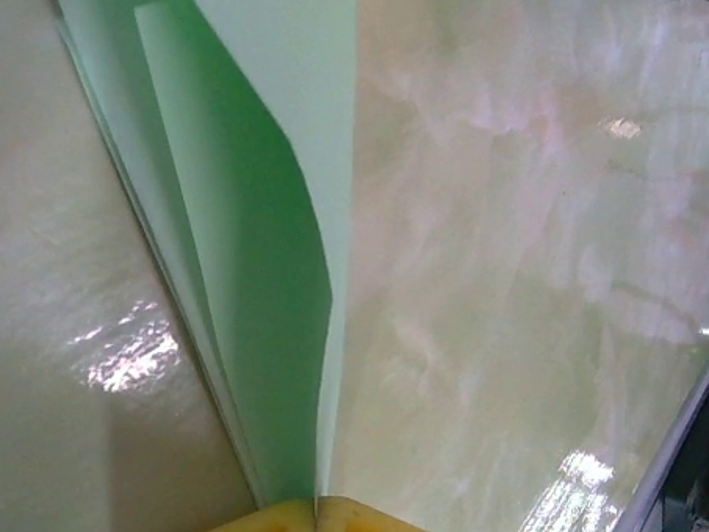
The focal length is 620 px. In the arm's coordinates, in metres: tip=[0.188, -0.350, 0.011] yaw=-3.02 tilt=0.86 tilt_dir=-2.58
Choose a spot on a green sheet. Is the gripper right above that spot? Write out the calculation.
Green sheet: pixel (208, 35)
Where the gripper would land: (315, 492)
Offset right in the image ≈ -0.022 m
Offset up in the image ≈ 0.063 m
Image right, in the arm's axes = (cos(yaw), sin(yaw)) = (cos(-3.02), sin(-3.02)) = (-0.993, -0.121)
Image up, in the arm's axes = (-sin(yaw), cos(yaw)) = (0.121, -0.993)
Move = offset right * image right + offset up * image up = -0.022 * (-0.993, -0.121) + 0.063 * (0.121, -0.993) = (0.029, -0.060) m
Target = tip + move = (0.188, -0.350) + (0.029, -0.060) = (0.217, -0.410) m
Distance to move = sqrt(0.029^2 + (-0.060)^2) = 0.067 m
Lined up (within 0.02 m)? 0.067 >= 0.02, so no
